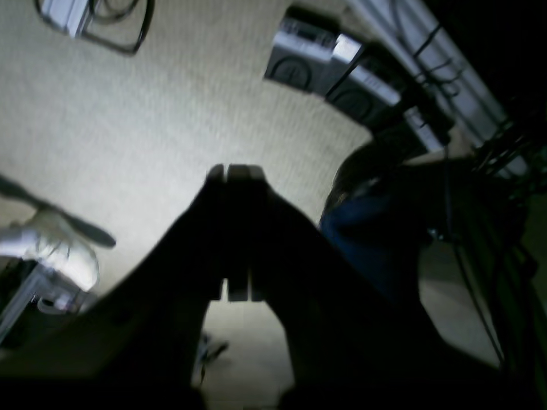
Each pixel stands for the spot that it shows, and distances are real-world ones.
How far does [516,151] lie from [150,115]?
26.98 inches

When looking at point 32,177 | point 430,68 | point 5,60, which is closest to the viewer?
point 430,68

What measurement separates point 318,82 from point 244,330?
104.2cm

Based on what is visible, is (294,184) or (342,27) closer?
(342,27)

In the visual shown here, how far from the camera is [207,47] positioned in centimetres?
55.4

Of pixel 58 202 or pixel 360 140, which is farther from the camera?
pixel 58 202

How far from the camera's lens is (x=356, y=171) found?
674mm

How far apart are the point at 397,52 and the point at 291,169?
1.090 feet

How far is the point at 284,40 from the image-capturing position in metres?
0.501

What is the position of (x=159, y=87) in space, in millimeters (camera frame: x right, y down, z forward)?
(-233, -240, 618)

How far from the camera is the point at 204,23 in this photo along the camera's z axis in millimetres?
527

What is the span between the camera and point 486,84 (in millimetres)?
485

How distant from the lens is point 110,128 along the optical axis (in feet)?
2.303

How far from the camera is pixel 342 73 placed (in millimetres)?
524

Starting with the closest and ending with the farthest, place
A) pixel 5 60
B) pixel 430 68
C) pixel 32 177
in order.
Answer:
pixel 430 68 → pixel 5 60 → pixel 32 177

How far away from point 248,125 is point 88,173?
19.22 inches

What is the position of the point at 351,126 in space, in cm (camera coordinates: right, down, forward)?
(15.4, -15.6, 64.1)

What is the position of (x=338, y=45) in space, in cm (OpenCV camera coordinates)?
(9.9, -24.7, 49.4)

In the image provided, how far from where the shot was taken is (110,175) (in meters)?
0.812

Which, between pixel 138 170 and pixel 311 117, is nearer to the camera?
pixel 311 117

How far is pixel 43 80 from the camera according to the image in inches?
24.67

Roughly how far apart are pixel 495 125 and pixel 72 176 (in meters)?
0.962

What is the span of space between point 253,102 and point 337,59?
185 mm
